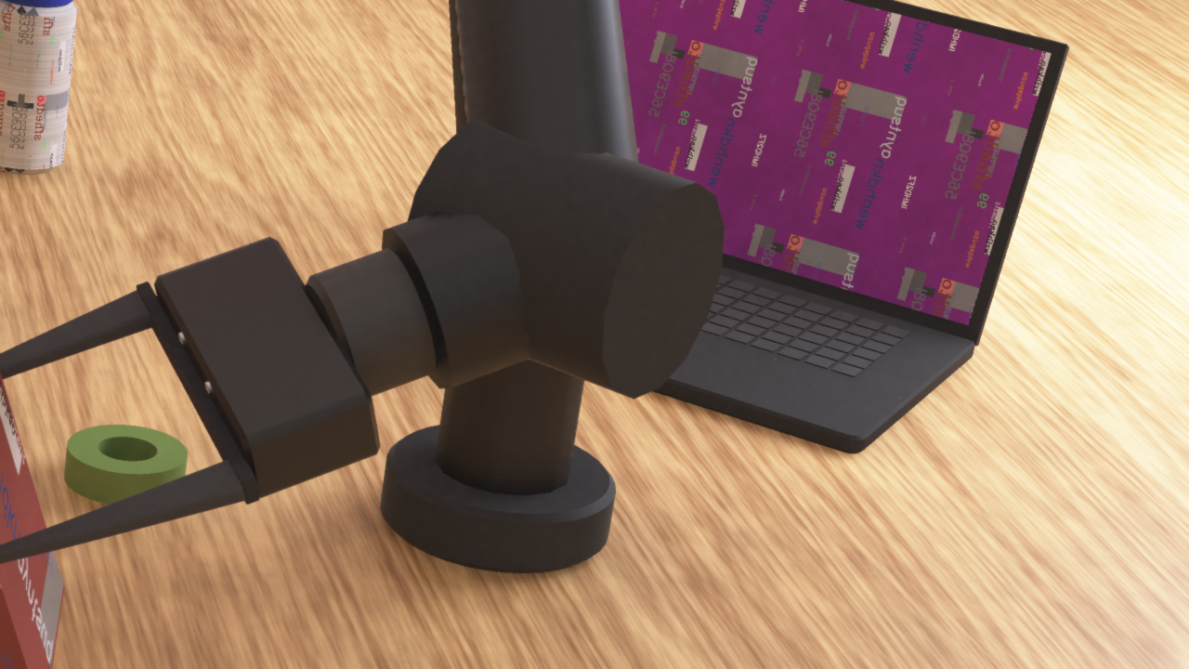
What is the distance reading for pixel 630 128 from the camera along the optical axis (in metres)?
1.232

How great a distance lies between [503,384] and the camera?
1.470 m

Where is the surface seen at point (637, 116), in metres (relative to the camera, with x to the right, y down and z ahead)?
(0.031, -0.155, 1.999)

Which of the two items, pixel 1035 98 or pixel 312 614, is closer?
pixel 312 614

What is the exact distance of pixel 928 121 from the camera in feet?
6.316

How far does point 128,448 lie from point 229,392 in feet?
1.329

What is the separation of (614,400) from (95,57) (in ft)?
2.352

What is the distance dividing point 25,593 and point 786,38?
0.939m

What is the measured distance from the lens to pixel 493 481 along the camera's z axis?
1.489 m

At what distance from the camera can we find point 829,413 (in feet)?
5.700

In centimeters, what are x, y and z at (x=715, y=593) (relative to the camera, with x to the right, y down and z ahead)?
(6.5, 13.8, 149.9)

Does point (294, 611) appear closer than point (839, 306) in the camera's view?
Yes

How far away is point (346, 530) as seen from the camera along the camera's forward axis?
150.3 centimetres

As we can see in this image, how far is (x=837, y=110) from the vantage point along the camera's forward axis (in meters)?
1.948

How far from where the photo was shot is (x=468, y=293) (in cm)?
116.6

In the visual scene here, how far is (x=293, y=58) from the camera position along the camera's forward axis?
2343 millimetres

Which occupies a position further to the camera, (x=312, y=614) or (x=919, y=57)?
(x=919, y=57)

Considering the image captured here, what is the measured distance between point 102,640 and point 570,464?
29.7 centimetres

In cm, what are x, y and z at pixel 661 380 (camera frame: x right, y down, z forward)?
(2.9, 2.0, 121.6)

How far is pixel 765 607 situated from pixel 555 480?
0.131 metres

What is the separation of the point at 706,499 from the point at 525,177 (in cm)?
47.0
